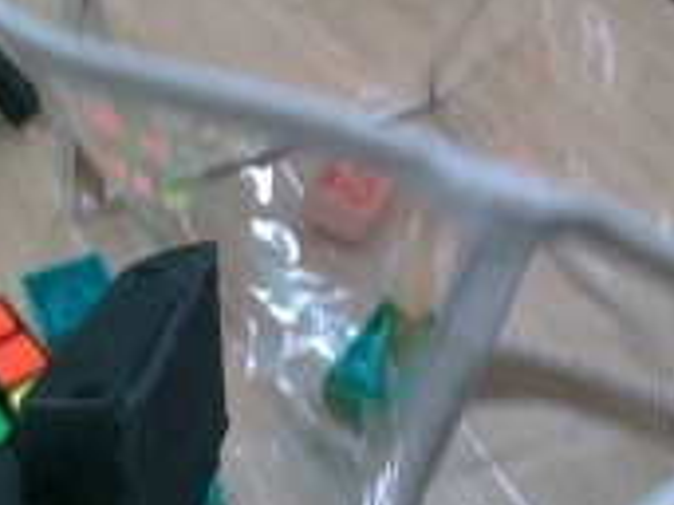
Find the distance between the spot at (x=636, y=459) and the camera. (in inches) Roughly 13.0 in from the viewpoint.
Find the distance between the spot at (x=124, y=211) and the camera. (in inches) Roughly 15.5 in from the viewpoint.
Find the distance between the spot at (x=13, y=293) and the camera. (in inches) Roughly 14.1 in from the viewpoint.
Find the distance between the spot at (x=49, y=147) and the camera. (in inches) Roughly 16.6 in from the viewpoint.
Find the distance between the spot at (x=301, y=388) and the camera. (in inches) Roughly 13.3 in from the viewpoint.
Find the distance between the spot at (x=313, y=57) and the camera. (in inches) Roughly 19.3 in from the viewpoint.
